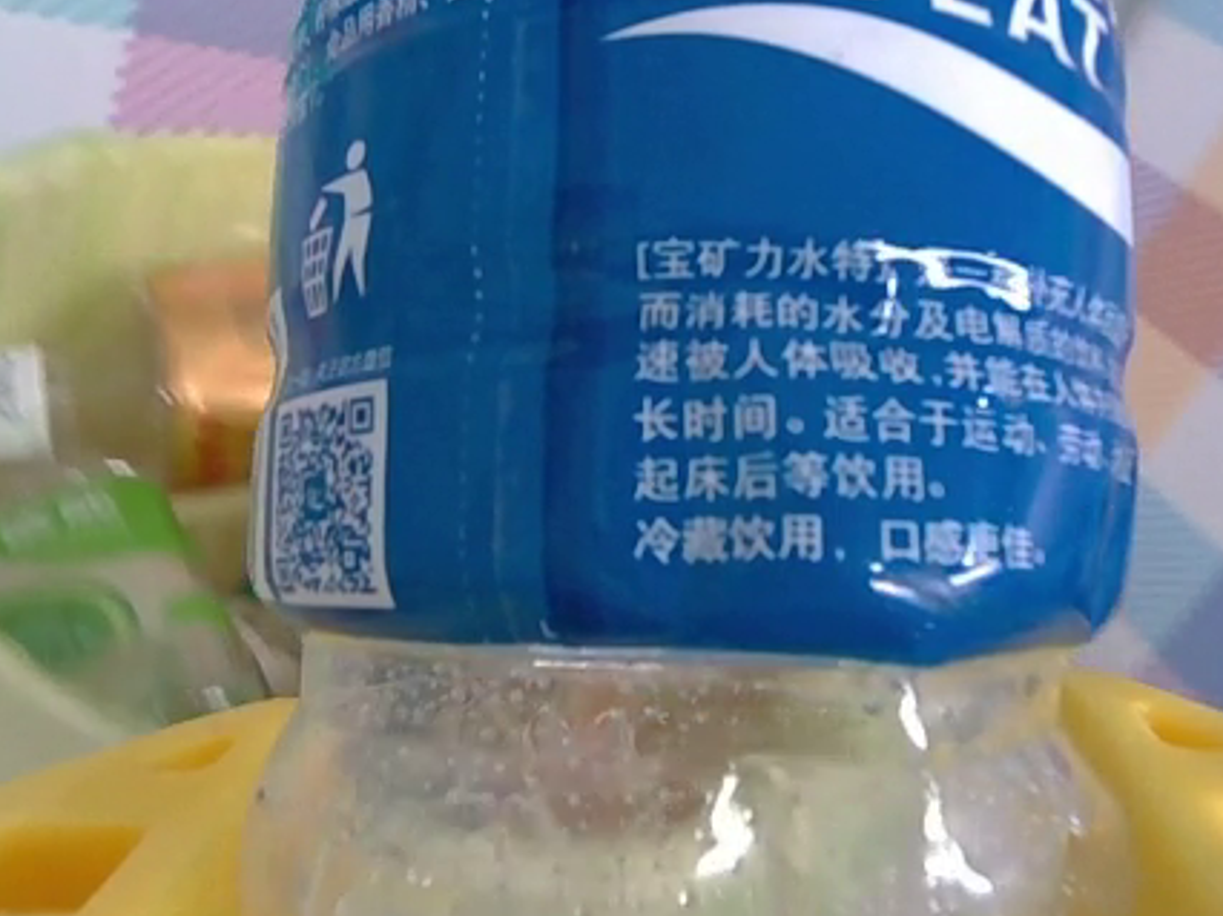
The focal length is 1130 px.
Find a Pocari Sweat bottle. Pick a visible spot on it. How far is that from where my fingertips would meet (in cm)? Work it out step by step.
Where the fingertips would meet: pixel (670, 751), depth ≈ 9.3 cm
Pocari Sweat bottle: pixel (699, 458), depth ≈ 6.1 cm
Forward = object depth - fingertip depth = 6.1 - 9.3 = -3.2 cm
Right of the fingertips ≈ 0.1 cm
Down from the fingertips ≈ -2.8 cm
Distance = sqrt(forward^2 + right^2 + down^2) = sqrt((-3.2)^2 + 0.1^2 + (-2.8)^2) = 4.3 cm
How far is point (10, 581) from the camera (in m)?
0.25
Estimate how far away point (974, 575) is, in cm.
6.3
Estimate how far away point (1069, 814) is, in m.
0.07
